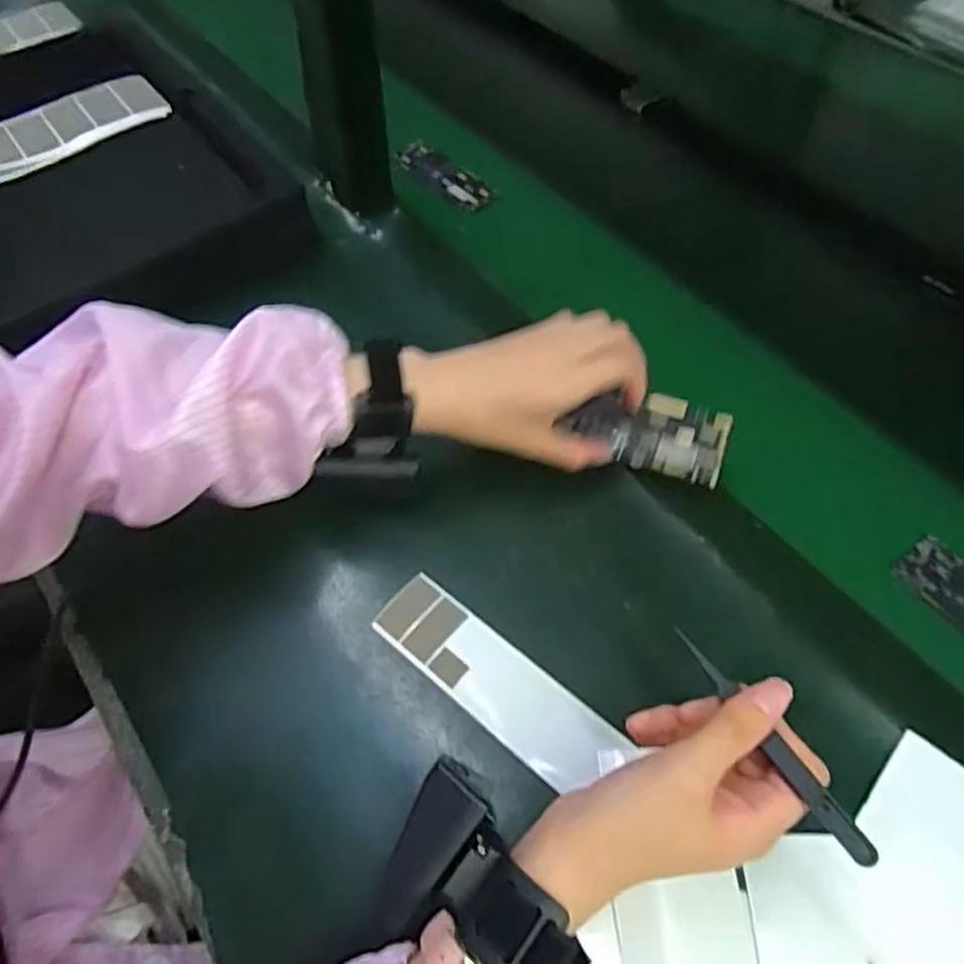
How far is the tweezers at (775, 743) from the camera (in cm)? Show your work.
Edges: (675, 631), (874, 866)
Physical size across the view ≈ 13.1 cm
Apparent size = √((874 − 675)² + (866 − 631)²) = 308 px
Focal length ≈ 690 px
Depth = focal length × physical size / apparent size = 690 × 13.1 / 308 = 29.3 cm
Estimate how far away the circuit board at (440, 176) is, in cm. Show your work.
Edges: (404, 149), (487, 205)
Physical size across the view ≈ 9.8 cm
Apparent size = √((487 − 404)² + (205 − 149)²) = 100 px
Depth = focal length × physical size / apparent size = 690 × 9.8 / 100 = 67.6 cm
